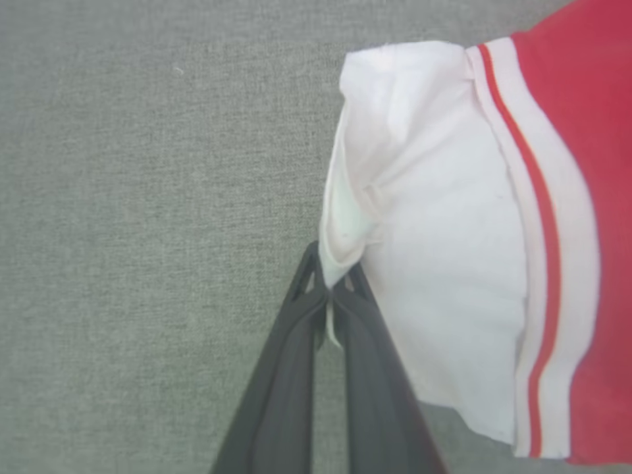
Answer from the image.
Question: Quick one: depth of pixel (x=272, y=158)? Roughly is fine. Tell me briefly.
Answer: In this image, the depth of pixel (x=272, y=158) is roughly 13 centimetres.

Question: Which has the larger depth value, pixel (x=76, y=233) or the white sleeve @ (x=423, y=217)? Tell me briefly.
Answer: From the camera's viewpoint, the farther of pixel (x=76, y=233) and the white sleeve @ (x=423, y=217) is pixel (x=76, y=233).

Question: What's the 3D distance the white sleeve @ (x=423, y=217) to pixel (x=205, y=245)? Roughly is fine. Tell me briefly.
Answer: A string stretched from the white sleeve @ (x=423, y=217) to pixel (x=205, y=245) would measure 9 centimetres.

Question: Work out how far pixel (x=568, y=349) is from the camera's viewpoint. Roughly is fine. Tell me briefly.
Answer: Pixel (x=568, y=349) sits 11 centimetres from the camera.

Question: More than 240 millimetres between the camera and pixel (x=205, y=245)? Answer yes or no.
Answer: No.

